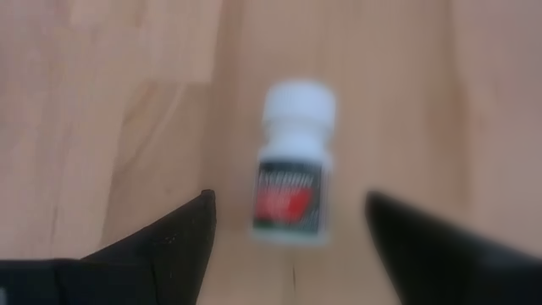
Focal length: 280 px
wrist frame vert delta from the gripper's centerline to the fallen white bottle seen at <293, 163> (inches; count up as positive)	0.6
